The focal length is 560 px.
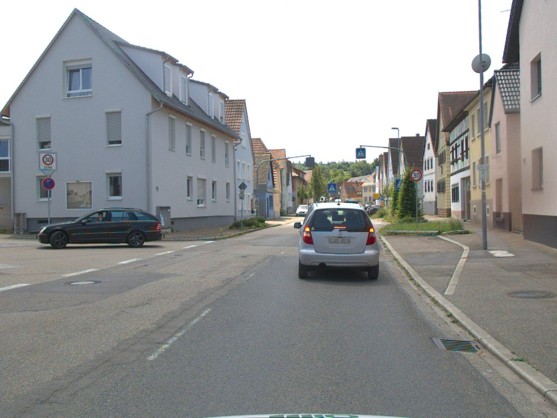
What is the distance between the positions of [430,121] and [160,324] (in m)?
61.2

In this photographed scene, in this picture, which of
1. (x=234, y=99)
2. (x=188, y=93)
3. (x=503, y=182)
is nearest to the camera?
(x=503, y=182)

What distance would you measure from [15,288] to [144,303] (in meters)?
3.22

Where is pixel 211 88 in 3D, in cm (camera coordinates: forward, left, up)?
(3849, 462, 788)

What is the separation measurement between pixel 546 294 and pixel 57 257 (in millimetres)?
13296

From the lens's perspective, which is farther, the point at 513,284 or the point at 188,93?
the point at 188,93

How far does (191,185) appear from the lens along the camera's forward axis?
3423cm

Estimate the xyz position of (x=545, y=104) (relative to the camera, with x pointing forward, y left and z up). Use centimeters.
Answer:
(1700, -813, 304)

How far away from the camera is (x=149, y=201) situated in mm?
28446

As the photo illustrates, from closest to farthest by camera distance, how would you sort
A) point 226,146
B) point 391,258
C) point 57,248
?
1. point 391,258
2. point 57,248
3. point 226,146

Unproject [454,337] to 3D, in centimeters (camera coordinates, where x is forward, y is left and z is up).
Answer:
(688, -215, -149)

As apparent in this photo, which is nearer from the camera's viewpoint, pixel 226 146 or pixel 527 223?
pixel 527 223

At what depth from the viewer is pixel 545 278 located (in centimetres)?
1072

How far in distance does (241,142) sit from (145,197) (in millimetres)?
20520

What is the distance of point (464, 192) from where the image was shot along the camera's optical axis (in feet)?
135

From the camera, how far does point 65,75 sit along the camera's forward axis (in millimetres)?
30374

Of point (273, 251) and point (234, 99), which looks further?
point (234, 99)

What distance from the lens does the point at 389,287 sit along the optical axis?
36.0 feet

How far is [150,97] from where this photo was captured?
28.5 metres

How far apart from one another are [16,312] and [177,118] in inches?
974

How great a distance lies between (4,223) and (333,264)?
84.5 ft

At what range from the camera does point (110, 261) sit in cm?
1598

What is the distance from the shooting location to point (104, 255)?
57.9ft
